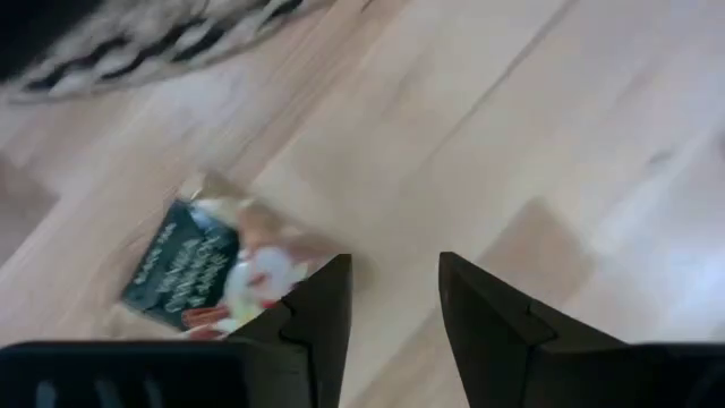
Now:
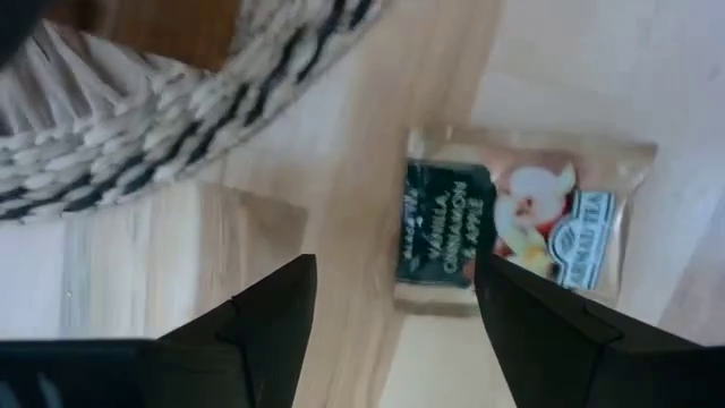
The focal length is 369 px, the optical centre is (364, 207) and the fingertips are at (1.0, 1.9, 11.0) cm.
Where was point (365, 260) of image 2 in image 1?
[96, 268]
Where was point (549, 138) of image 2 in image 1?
[302, 233]
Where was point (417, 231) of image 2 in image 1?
[156, 262]
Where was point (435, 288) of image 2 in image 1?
[150, 320]
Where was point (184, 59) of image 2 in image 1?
out of view
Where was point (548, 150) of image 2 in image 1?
[297, 242]
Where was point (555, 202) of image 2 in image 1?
[283, 287]
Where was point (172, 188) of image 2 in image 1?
out of view
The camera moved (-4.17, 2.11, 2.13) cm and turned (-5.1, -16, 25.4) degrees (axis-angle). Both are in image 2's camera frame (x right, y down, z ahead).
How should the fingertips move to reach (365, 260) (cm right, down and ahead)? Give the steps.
Same point in image 1: (96, 268)
Lens distortion: small
With the camera's turn undone = (96, 268) rotated by (5.1, 16, -25.4) degrees = (266, 302)
Disparity in x = 266 - 365 = -99 px
Pixels from centre = 266 - 364 = -98 px
Depth = (focal length * move right - pixels from centre * move ahead) / disparity = (369 * (-4.17) - (-98) * 2.13) / (-99) = (-1538.73 - (-208.74)) / (-99) = -1329.99 / (-99) = 13.4 cm
Right of the camera = (x - centre x) * depth / focal length = (365 - 364) * 13.4 / 369 = 0.0 cm
Down from the camera = (y - centre y) * depth / focal length = (260 - 207) * 13.4 / 369 = 1.9 cm
Offset = (right, down, depth) - fingertips = (0.0, 1.9, 13.4) - (1.0, 1.9, 11.0) = (-1.0, 0.0, 2.4) cm
Between the fingers? no
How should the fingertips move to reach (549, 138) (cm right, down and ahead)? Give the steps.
Same point in image 1: (302, 233)
Lens distortion: small
With the camera's turn undone = (302, 233) rotated by (5.1, 16, -25.4) degrees = (412, 202)
Disparity in x = 412 - 549 = -137 px
Pixels from centre = 412 - 364 = 48 px
Depth = (focal length * move right - pixels from centre * move ahead) / disparity = (369 * (-4.17) - 48 * 2.13) / (-137) = (-1538.73 - 102.24) / (-137) = -1640.97 / (-137) = 12.0 cm
Right of the camera = (x - centre x) * depth / focal length = (549 - 364) * 12.0 / 369 = 6.0 cm
Down from the camera = (y - centre y) * depth / focal length = (138 - 207) * 12.0 / 369 = -2.2 cm
Offset = (right, down, depth) - fingertips = (6.0, -2.2, 12.0) - (1.0, 1.9, 11.0) = (5.0, -4.1, 1.0) cm
Between the fingers? no
